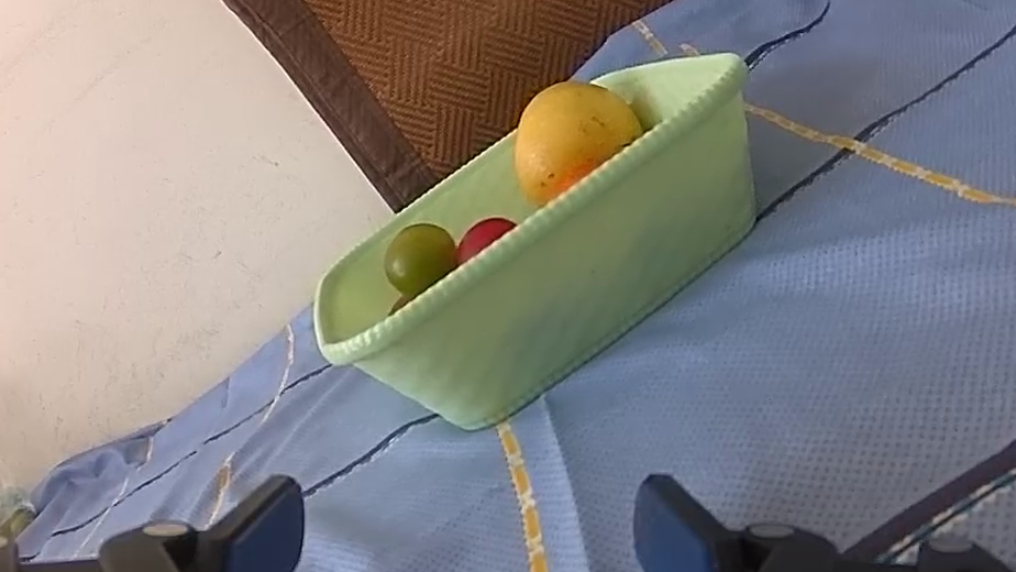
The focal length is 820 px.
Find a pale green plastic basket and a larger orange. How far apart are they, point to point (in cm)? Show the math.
Pale green plastic basket: pixel (584, 264), depth ~ 24.6 cm
Larger orange: pixel (572, 125), depth ~ 33.4 cm
Offset across the image ~ 6.2 cm
Depth offset = 33.4 - 24.6 = 8.8 cm
Straight-line distance = sqrt(offset across the image**2 + depth offset**2) = sqrt(6.2**2 + 8.8**2) = 10.8 cm
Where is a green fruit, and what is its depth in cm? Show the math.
Position in the image: (419, 254)
Edges: (388, 279), (448, 234)
Apparent span = sqrt((448 - 388)**2 + (279 - 234)**2) = 75 px
Physical span ~ 2.7 cm
Depth = focal length * physical span / apparent span = 820 * 2.7 / 75 = 29.5 cm
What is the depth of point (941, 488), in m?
0.132
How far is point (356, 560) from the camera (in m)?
0.236
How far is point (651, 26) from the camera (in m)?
0.478
